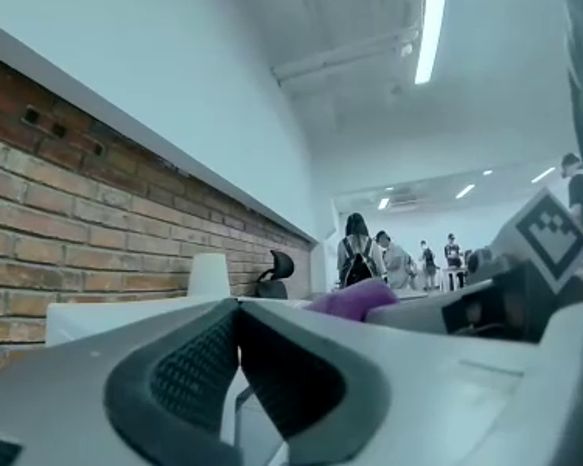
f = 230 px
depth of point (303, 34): 178.2 cm
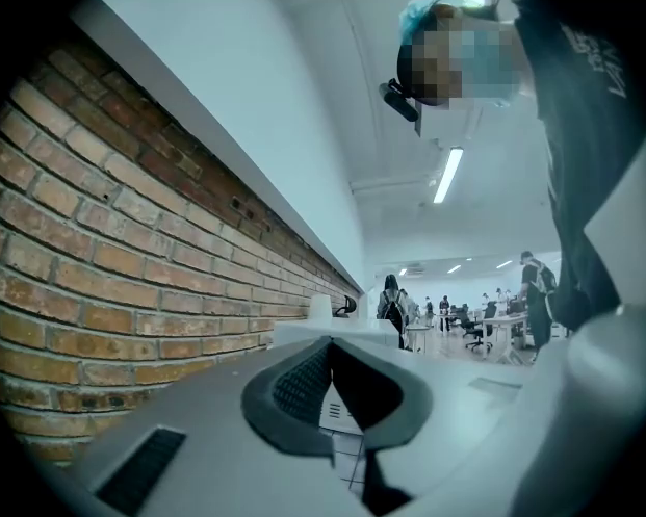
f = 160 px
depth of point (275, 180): 50.6 cm
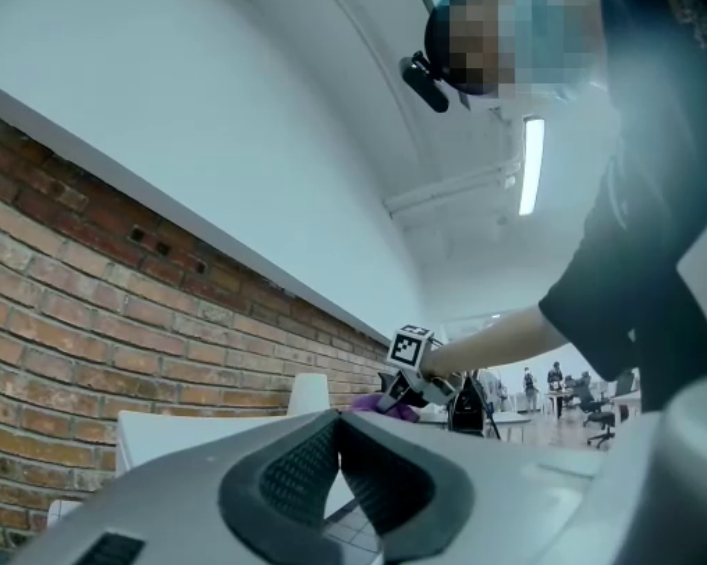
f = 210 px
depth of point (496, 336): 32.0 cm
